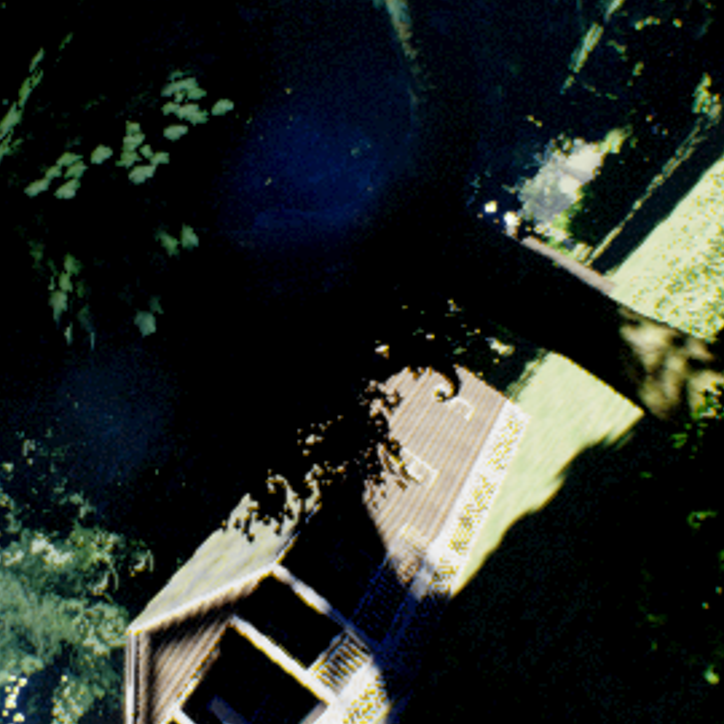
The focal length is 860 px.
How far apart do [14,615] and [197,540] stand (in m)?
32.5

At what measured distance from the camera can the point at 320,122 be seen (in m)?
8.18

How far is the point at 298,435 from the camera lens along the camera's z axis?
32.4 ft

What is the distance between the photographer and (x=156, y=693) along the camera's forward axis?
1041 inches

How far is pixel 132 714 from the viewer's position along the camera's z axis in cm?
2646

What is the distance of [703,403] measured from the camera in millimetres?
7897

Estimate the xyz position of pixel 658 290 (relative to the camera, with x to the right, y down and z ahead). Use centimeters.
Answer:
(853, -229, 2819)

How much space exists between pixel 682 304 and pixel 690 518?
17.7m

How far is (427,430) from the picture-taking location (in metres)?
31.1

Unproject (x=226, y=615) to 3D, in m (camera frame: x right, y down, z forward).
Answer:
(-3.99, 6.98, 24.02)

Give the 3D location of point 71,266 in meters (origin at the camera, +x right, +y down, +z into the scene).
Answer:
(-1.47, -0.48, 4.07)

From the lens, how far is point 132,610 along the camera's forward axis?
52.8m

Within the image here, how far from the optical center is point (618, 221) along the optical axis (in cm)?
6025

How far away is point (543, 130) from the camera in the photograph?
30.7 ft

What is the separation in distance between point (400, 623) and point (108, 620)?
3565 cm
